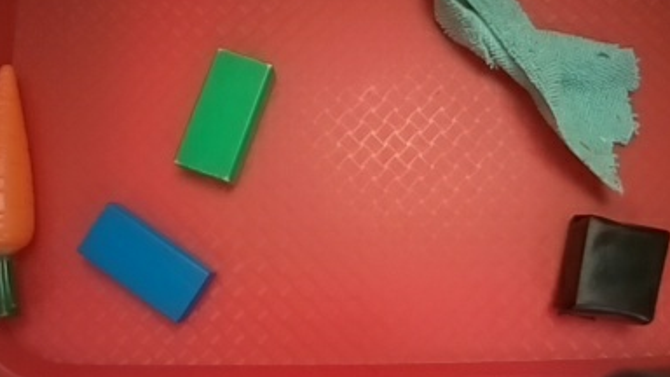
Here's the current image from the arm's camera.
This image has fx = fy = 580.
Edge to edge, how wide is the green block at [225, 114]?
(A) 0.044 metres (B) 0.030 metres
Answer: B
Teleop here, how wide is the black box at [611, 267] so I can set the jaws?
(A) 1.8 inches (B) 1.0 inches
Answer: A
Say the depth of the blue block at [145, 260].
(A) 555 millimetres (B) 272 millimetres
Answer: B
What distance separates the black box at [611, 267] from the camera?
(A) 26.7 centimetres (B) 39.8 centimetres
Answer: A
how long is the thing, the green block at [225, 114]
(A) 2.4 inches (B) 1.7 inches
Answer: A
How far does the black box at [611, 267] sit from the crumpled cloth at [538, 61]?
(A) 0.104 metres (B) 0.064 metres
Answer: A
